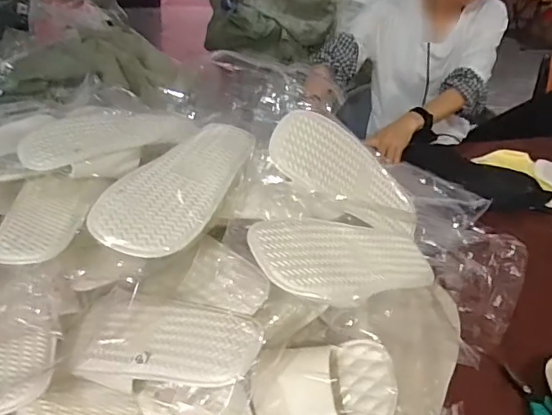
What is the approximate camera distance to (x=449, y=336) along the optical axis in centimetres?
64.1

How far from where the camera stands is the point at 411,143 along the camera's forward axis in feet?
3.72

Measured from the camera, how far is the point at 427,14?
1299 millimetres

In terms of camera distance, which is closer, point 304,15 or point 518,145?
point 518,145

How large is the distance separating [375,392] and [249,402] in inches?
4.88

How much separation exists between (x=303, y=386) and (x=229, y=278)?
130 mm

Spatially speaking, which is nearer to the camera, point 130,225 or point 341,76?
point 130,225

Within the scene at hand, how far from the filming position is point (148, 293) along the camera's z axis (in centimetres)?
50.8

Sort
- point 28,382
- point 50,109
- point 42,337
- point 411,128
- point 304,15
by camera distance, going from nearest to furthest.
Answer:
point 28,382
point 42,337
point 50,109
point 411,128
point 304,15

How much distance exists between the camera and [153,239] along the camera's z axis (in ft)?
1.58

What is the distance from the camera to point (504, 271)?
54.9cm

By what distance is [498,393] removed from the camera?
63.6 cm

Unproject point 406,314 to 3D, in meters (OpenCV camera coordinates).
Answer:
(0.161, 0.132, 0.618)

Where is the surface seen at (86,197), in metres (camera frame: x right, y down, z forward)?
(-0.204, -0.011, 0.539)

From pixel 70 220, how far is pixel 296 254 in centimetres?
23.7

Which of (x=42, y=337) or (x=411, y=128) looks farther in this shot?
(x=411, y=128)

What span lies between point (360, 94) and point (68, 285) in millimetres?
1185

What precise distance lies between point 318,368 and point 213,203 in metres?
0.20

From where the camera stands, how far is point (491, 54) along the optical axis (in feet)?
4.21

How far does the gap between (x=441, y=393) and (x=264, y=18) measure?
2.24 m

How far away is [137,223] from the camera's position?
19.25 inches

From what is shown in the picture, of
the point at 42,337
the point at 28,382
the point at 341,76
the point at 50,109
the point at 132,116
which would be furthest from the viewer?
the point at 341,76

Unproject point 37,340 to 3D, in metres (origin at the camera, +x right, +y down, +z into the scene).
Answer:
(-0.220, 0.123, 0.464)
